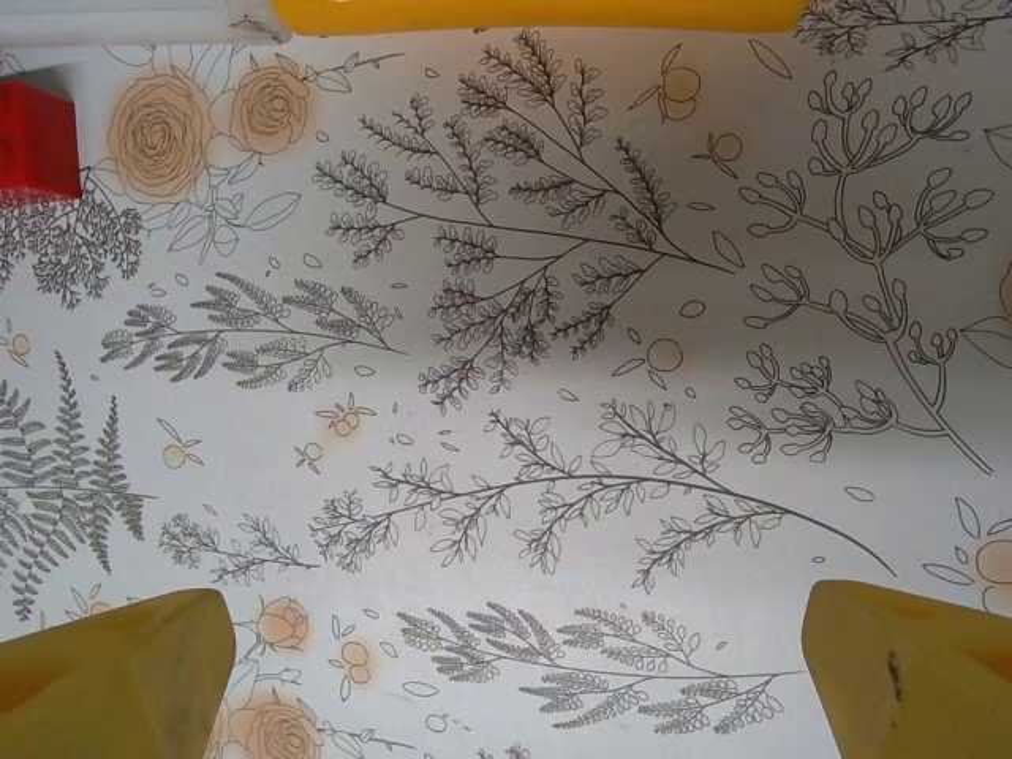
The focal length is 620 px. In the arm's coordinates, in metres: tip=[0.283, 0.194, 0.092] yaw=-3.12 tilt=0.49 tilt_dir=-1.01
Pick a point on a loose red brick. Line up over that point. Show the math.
Loose red brick: pixel (35, 138)
Going straight down, the gripper lands at: (591, 502)
Error right in the picture ≈ -0.170 m
Error up in the picture ≈ 0.113 m
Picture right, in the arm's axes = (cos(yaw), sin(yaw)) = (cos(-3.12), sin(-3.12)) = (-1.000, -0.022)
Picture up, in the arm's axes = (-sin(yaw), cos(yaw)) = (0.022, -1.000)
Move = error right * picture right + error up * picture up = -0.170 * (-1.000, -0.022) + 0.113 * (0.022, -1.000) = (0.172, -0.109) m
New position = tip + move = (0.283, 0.194) + (0.172, -0.109) = (0.455, 0.085) m
Length of the move = sqrt(0.172^2 + (-0.109)^2) = 0.204 m
Lined up already (within 0.02 m)? 0.204 >= 0.02, so no
